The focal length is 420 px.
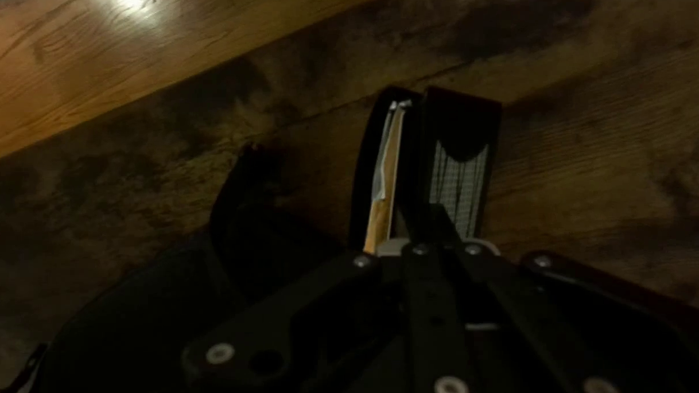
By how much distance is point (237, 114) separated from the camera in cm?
28.2

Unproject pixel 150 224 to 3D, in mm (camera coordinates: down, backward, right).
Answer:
(22, -337, -160)

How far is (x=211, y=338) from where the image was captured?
89mm

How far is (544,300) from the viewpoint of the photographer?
9.8 cm

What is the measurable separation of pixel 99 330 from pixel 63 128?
15.6cm

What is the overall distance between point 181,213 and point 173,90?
0.309ft

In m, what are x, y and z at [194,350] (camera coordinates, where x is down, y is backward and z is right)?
(0.031, -0.085, -0.031)

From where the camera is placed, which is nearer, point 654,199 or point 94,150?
point 654,199

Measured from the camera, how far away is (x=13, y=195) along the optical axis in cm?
36.6

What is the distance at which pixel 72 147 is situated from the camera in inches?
12.96

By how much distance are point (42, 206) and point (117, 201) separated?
8.2 cm

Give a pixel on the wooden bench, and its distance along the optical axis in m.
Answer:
(598, 175), 0.238 m

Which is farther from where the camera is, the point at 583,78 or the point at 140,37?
the point at 140,37

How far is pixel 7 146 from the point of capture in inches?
13.65

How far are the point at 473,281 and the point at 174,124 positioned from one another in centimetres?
25.4

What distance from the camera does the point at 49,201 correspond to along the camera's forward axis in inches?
14.07

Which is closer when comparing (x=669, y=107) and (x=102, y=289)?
(x=669, y=107)

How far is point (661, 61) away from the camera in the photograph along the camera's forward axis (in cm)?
21.2

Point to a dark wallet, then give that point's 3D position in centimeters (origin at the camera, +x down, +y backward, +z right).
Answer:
(429,164), at (-1.2, -15.5, 2.9)
